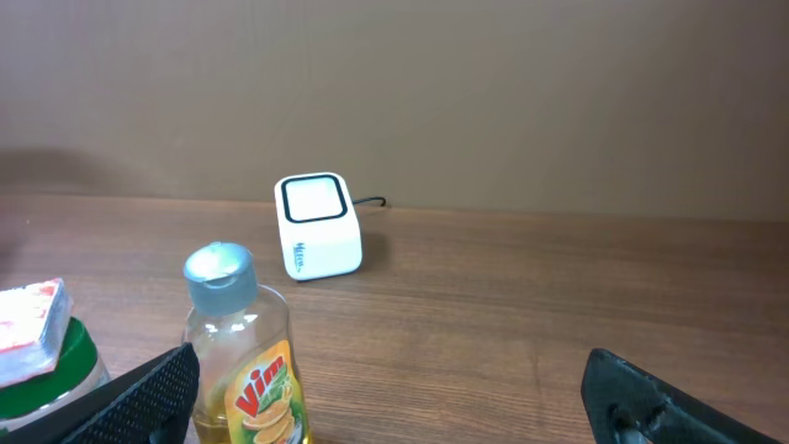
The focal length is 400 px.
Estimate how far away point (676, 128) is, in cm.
53.1
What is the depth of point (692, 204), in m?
0.574
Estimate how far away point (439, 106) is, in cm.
56.7
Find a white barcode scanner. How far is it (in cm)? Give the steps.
Position in the image: (316, 215)
Opposite edges: (280, 230), (357, 219)
Span in the image = √((357 - 280)² + (230 - 219)²) = 78 px
True span ≈ 8.7 cm
Distance = focal length · true span / span in the image = 400 · 8.7 / 78 = 44.6 cm
